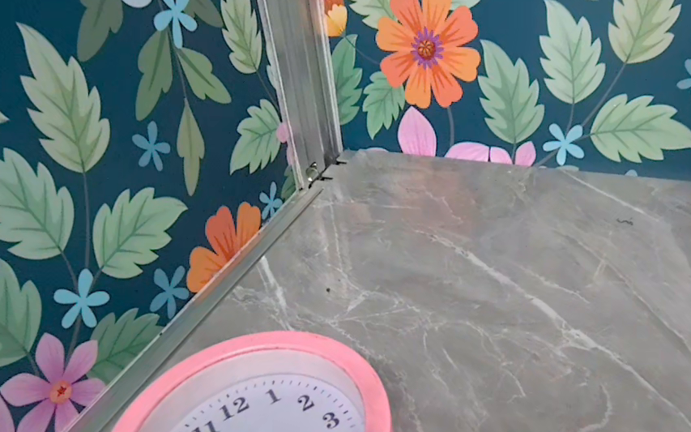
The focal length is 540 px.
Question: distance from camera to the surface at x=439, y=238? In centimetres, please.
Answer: About 36.2cm

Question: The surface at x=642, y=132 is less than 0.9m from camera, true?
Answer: Yep

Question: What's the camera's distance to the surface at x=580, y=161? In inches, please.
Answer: About 17.1in

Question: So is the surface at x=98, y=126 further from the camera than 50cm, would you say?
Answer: Nope

